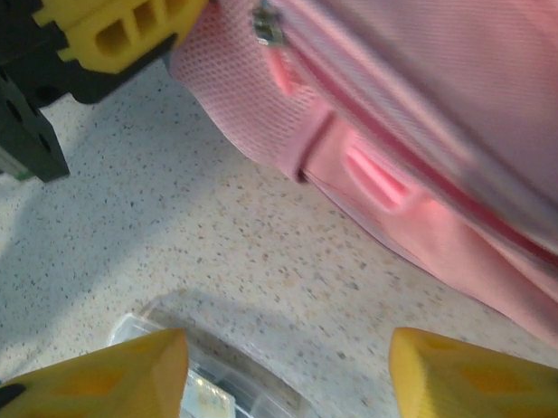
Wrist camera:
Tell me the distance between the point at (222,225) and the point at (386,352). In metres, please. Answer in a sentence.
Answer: The segment joining the point at (222,225) and the point at (386,352) has a length of 0.119 m.
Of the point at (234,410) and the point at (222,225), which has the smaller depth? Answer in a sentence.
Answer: For the point at (234,410) versus the point at (222,225), closer to the camera is the point at (234,410).
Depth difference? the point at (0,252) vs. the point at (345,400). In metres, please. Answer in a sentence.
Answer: Relative to the point at (345,400), the point at (0,252) is further back by 0.139 m.
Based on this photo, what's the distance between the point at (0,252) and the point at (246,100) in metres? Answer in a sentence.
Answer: The point at (0,252) and the point at (246,100) are 0.315 m apart.
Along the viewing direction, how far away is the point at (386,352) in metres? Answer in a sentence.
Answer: Along the camera's viewing axis, the point at (386,352) is 0.174 m out.
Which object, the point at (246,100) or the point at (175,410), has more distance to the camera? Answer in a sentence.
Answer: From the camera's viewpoint, the farther of the point at (246,100) and the point at (175,410) is the point at (246,100).
